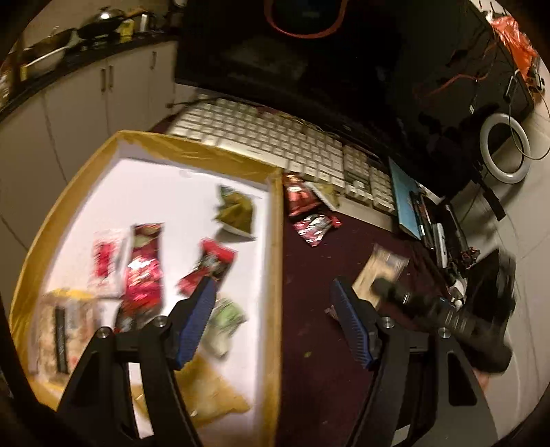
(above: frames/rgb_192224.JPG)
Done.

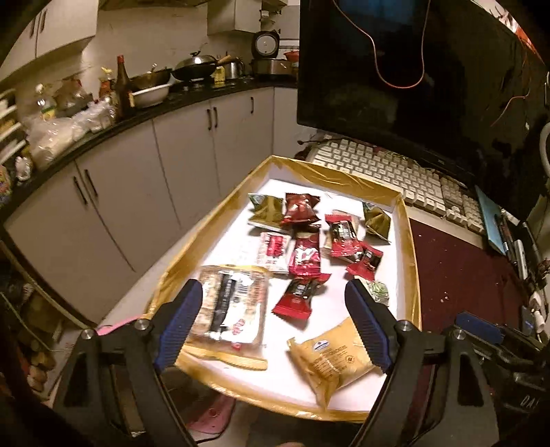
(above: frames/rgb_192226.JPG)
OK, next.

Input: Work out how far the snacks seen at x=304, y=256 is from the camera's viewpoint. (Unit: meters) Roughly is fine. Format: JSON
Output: {"estimate_m": 0.23}
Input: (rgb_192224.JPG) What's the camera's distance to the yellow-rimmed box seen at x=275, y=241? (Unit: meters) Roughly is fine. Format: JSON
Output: {"estimate_m": 0.20}
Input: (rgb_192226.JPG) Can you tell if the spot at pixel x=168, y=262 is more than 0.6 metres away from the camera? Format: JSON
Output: {"estimate": true}
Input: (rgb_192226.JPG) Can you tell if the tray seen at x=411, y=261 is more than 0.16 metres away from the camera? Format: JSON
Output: {"estimate": true}
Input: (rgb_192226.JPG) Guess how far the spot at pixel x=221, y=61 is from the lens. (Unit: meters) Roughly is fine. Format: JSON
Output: {"estimate_m": 1.03}
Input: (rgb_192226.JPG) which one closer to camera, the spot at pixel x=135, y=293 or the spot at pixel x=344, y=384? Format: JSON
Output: {"estimate": "spot at pixel x=344, y=384"}
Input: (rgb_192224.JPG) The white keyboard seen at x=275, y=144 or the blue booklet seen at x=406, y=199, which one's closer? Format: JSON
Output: {"estimate": "white keyboard"}
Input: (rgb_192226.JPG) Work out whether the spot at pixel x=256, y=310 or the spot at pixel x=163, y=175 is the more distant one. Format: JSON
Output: {"estimate": "spot at pixel x=163, y=175"}
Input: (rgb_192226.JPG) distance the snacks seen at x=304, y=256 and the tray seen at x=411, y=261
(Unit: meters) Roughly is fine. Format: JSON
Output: {"estimate_m": 0.12}
